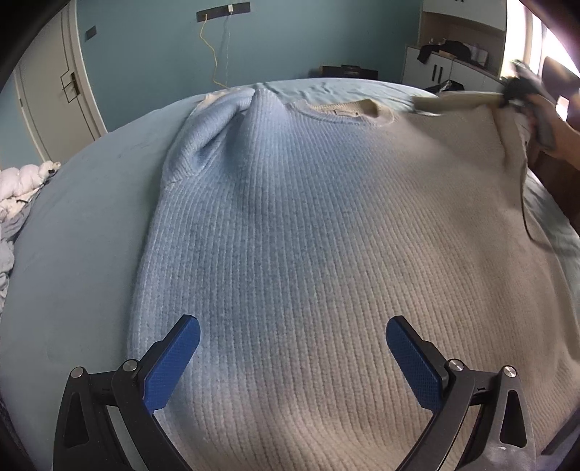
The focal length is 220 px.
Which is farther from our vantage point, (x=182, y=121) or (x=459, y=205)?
(x=182, y=121)

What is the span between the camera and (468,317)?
0.514 ft

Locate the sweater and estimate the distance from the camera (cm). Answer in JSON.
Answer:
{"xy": [326, 225], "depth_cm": 21.5}

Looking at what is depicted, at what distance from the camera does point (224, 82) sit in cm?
116.2

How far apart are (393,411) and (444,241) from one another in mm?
178

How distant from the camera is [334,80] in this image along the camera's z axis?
61.7 cm

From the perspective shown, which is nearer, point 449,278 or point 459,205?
point 449,278

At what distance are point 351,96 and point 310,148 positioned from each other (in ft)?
1.240

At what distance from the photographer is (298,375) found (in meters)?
0.140

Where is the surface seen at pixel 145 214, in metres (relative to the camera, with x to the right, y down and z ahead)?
(-0.196, -0.049, 0.246)

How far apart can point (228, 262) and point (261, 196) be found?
0.280 feet

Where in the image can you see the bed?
(83, 225)

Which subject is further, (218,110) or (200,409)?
(218,110)

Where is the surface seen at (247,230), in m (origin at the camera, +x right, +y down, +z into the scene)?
(-0.045, -0.021, 0.214)

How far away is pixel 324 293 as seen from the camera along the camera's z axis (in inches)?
6.95

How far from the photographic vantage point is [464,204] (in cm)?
23.9

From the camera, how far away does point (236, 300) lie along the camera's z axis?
172mm

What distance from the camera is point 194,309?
0.166 m

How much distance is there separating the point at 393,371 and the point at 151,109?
73.71 inches
